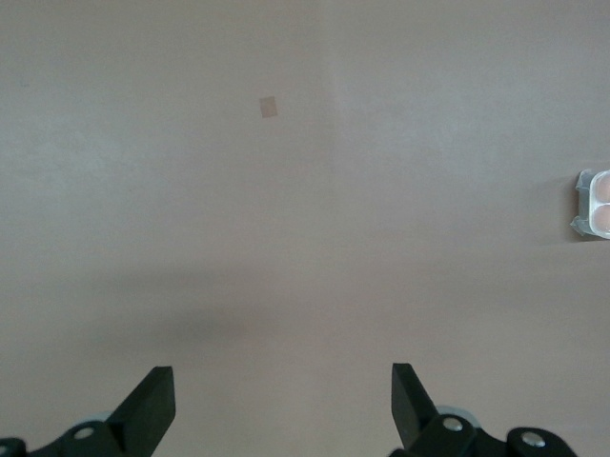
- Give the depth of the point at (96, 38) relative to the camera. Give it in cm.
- 54.9 cm
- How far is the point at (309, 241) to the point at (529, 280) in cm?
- 36.2 cm
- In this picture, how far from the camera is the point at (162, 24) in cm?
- 54.7 cm
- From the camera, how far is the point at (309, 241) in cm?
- 58.5 cm
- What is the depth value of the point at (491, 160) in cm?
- 57.2 cm
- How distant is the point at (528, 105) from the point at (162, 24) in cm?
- 56.9 cm
